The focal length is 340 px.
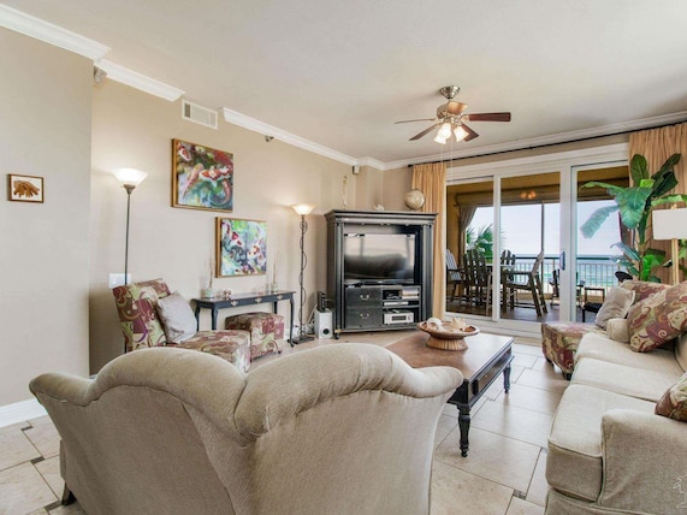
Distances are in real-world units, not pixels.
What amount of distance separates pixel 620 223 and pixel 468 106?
8.74ft

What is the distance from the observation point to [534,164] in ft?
15.3

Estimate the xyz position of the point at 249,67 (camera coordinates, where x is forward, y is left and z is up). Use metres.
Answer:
(2.95, 0.79, 1.61)

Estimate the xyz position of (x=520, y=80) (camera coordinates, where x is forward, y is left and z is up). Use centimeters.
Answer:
(304, -160, 160)

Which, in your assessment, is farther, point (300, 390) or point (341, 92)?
point (341, 92)

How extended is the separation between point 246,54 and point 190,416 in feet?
9.41

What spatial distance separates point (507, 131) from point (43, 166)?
4.66 meters

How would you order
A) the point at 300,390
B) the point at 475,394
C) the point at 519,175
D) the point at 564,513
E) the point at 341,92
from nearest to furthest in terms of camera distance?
1. the point at 300,390
2. the point at 564,513
3. the point at 475,394
4. the point at 341,92
5. the point at 519,175

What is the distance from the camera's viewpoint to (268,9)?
223 centimetres

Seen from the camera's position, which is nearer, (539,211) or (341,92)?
(341,92)

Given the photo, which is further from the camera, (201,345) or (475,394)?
(201,345)

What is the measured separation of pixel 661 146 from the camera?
372 cm

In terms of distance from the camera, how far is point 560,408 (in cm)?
154

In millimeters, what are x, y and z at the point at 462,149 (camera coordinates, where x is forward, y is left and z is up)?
(5055, -1787, 1607)

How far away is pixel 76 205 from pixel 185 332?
1234mm

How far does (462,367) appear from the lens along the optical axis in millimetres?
2094

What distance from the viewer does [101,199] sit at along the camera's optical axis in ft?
9.66

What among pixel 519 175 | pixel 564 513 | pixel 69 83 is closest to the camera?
pixel 564 513

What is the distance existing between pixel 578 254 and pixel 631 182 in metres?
1.04

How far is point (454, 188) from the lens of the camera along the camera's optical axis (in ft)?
19.0

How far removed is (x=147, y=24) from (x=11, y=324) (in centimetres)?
221

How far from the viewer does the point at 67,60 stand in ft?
8.47

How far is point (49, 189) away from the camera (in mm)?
2490
